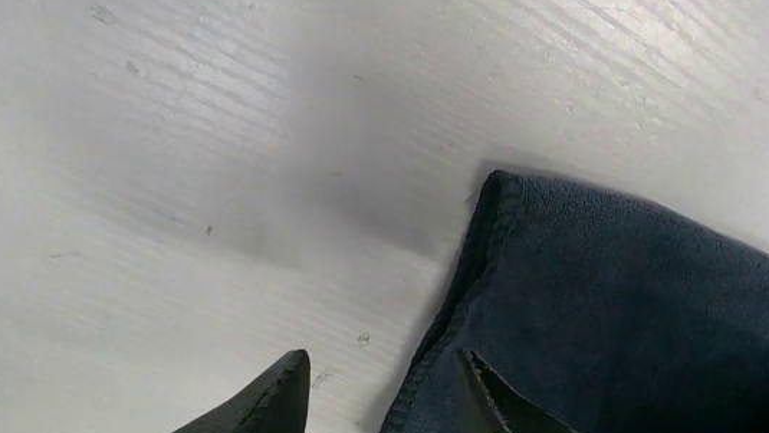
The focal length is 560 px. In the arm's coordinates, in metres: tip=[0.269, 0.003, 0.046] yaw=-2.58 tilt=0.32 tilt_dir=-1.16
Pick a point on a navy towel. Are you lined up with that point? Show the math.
Navy towel: pixel (674, 344)
Going straight down, the gripper lands at: (382, 283)
Offset right in the picture ≈ 0.100 m
Offset up in the picture ≈ -0.024 m
Picture right, in the arm's axes = (cos(yaw), sin(yaw)) = (cos(-2.58), sin(-2.58)) = (-0.846, -0.533)
Picture up, in the arm's axes = (-sin(yaw), cos(yaw)) = (0.533, -0.846)
Move = offset right × picture right + offset up × picture up = 0.100 × (-0.846, -0.533) + (-0.024) × (0.533, -0.846) = (-0.097, -0.033) m
Goal = tip + move = (0.269, 0.003) + (-0.097, -0.033) = (0.172, -0.030) m
Distance to move = √((-0.097)² + (-0.033)²) = 0.102 m
Lined up (within 0.02 m)? 0.102 ≥ 0.02, so no
